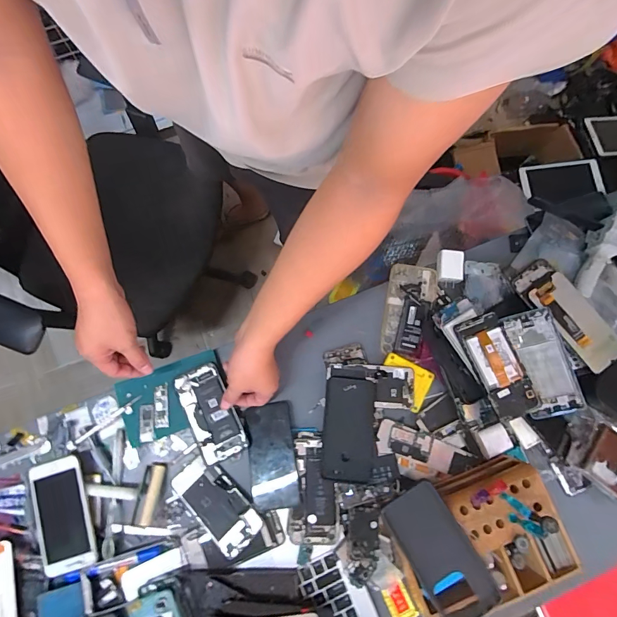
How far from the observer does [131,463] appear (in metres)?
0.563

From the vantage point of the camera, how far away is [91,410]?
22.70 inches

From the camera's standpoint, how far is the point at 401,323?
0.620 metres

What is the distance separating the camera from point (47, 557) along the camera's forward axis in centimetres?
51.2

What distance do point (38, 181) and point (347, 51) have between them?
35.8cm

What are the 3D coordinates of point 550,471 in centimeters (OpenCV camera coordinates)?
(38.1, 25.7, 57.9)

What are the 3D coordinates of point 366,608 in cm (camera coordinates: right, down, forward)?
(8.3, 43.4, 52.0)

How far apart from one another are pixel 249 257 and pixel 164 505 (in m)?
0.943

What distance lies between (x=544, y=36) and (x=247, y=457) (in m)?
0.571

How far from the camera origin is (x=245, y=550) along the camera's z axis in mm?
525

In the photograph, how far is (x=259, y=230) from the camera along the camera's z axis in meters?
1.365

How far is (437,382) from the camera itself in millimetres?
596

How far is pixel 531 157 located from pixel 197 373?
1.394 meters

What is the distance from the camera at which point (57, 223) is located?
407 millimetres

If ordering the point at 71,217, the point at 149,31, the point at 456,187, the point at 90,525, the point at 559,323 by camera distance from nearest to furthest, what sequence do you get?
the point at 149,31, the point at 71,217, the point at 90,525, the point at 559,323, the point at 456,187

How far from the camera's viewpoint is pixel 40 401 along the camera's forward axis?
1228mm

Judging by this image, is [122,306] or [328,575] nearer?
[122,306]

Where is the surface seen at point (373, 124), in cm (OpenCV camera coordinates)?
(4.8, -13.4, 27.5)

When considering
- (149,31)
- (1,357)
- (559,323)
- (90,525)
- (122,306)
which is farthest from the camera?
(1,357)

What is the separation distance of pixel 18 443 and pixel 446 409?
2.215 ft

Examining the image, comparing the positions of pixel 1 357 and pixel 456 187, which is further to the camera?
pixel 1 357

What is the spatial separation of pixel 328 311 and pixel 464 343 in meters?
0.221
